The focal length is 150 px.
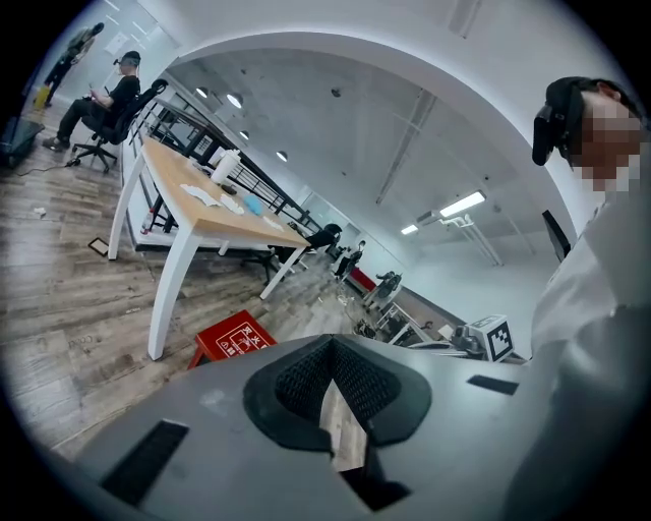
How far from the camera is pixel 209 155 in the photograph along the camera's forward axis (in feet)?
2.755

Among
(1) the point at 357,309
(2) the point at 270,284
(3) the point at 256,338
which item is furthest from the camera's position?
(1) the point at 357,309

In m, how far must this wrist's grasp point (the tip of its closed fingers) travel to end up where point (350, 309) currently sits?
3.539

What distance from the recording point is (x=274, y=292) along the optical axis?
1769mm

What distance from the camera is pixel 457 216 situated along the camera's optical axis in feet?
7.889

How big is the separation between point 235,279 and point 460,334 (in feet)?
5.537

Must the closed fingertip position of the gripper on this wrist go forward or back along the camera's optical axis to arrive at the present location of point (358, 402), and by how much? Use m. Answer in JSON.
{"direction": "back", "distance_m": 0.043}

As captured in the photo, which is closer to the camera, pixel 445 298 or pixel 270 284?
pixel 270 284

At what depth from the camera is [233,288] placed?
1287 millimetres

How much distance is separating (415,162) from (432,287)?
330.3 centimetres

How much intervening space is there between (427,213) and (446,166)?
3.822ft

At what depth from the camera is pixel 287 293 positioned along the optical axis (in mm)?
1990

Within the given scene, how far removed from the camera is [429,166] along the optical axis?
257.8 cm

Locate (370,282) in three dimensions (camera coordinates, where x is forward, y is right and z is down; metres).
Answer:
(5.687, 1.598, 0.831)

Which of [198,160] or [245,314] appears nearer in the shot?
[245,314]

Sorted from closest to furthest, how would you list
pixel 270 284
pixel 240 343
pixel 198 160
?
pixel 240 343
pixel 198 160
pixel 270 284

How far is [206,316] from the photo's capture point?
846 mm

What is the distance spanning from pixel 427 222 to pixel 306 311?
3516 mm

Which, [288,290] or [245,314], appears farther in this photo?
[288,290]

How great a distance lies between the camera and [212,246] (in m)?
1.408

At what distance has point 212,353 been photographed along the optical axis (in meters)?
0.288

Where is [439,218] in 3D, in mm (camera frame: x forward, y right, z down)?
(2833, 2391, -909)

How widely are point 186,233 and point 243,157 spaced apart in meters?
1.217

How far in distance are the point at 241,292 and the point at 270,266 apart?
71.1cm

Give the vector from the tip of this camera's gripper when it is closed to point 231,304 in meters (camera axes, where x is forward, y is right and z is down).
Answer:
(1.005, -0.803, 0.310)

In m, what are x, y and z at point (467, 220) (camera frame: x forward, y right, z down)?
(2.145, 2.466, -0.716)

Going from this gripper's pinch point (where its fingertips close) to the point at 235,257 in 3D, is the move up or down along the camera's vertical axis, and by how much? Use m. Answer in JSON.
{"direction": "up", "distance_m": 0.085}
